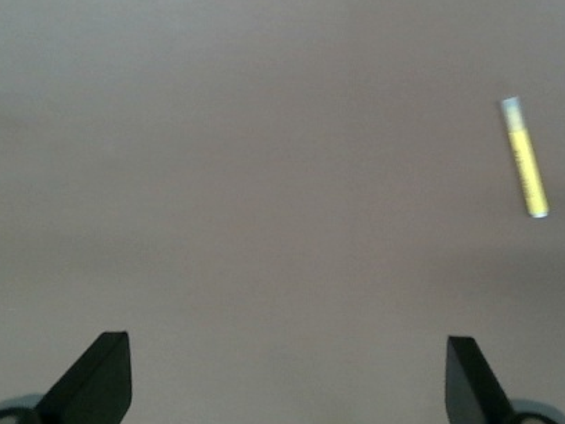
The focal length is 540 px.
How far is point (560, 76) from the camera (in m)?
0.558
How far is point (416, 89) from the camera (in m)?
0.574
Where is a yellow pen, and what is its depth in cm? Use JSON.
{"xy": [521, 143], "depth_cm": 57.2}
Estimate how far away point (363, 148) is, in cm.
59.1
